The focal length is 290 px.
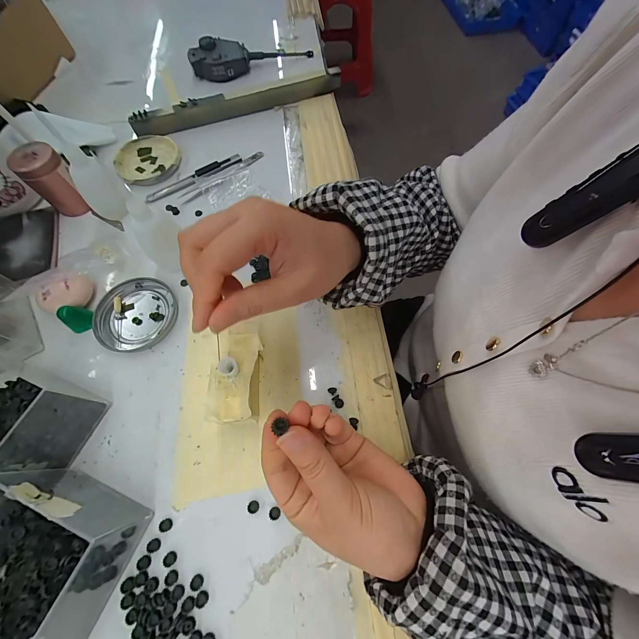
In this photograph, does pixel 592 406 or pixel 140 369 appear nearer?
pixel 592 406

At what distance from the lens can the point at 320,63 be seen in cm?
48.0

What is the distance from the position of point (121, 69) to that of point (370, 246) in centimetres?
76.8

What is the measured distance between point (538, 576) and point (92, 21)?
979 mm

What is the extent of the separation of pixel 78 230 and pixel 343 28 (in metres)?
2.46

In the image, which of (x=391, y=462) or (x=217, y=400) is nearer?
(x=391, y=462)

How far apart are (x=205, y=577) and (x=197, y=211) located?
354 millimetres

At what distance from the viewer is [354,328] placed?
28.7cm

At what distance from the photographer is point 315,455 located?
0.518 feet

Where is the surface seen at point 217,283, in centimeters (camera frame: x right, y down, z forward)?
(-5.8, -2.1, 16.2)

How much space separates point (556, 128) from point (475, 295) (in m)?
0.11

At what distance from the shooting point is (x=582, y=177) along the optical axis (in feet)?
0.55

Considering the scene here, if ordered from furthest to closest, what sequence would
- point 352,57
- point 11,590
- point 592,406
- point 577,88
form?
point 352,57 > point 11,590 > point 577,88 > point 592,406

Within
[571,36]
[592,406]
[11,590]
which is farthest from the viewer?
[571,36]

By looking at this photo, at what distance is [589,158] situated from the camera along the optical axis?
6.51 inches

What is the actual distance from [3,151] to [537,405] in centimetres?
55.9

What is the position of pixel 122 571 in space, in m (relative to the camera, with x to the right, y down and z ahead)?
(-0.147, 0.188, 0.214)

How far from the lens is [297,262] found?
17.9cm

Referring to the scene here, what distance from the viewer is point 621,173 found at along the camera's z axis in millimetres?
135

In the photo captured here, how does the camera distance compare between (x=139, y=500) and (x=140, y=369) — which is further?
(x=140, y=369)

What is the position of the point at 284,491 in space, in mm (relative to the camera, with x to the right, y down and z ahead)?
(-22, 107, 178)

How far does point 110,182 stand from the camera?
319mm

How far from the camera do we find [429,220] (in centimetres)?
28.1
